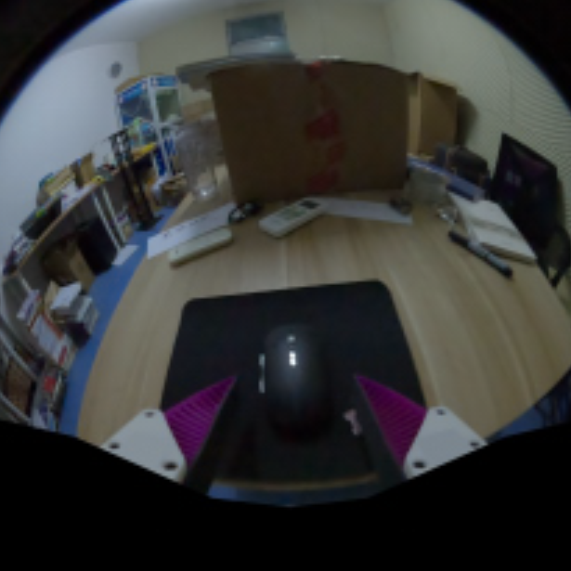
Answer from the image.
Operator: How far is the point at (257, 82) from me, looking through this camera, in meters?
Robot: 0.321 meters.
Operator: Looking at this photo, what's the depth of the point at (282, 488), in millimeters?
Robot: 144 millimeters.
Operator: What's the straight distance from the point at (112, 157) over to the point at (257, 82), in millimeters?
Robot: 2855 millimeters.
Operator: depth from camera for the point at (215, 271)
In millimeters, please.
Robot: 357 millimeters.
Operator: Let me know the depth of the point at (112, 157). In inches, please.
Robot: 78.8 inches.
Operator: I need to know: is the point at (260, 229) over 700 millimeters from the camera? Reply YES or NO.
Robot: NO.
